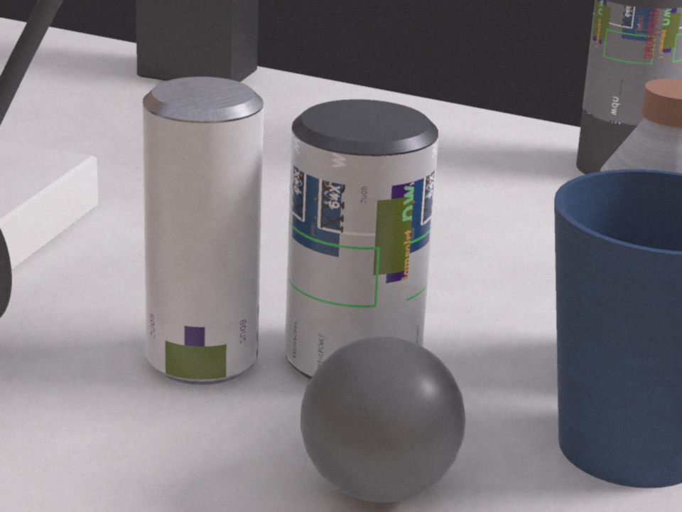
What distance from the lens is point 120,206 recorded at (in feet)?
2.840

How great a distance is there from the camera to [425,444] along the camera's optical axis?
56.2cm

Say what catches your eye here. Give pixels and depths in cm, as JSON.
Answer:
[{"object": "can", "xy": [357, 226], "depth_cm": 64.0}]

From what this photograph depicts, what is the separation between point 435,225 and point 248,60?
29.6 centimetres

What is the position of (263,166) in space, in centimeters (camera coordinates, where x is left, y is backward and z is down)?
(4.9, -93.7, -5.8)

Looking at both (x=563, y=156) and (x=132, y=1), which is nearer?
(x=563, y=156)

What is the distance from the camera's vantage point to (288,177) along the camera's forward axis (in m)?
0.920

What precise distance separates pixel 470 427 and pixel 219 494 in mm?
123

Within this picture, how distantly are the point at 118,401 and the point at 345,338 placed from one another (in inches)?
4.18

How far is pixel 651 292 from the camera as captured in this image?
0.565 meters

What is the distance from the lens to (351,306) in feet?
2.154

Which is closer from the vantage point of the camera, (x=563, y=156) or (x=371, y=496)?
(x=371, y=496)

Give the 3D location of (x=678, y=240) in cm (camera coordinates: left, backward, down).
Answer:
(-14.7, -63.9, -0.7)

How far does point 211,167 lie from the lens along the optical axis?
24.76 inches

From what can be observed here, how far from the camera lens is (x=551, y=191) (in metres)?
0.917

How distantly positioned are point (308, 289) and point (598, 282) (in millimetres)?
145

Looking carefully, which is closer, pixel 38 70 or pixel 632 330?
pixel 632 330

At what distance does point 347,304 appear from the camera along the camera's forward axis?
2.153 ft
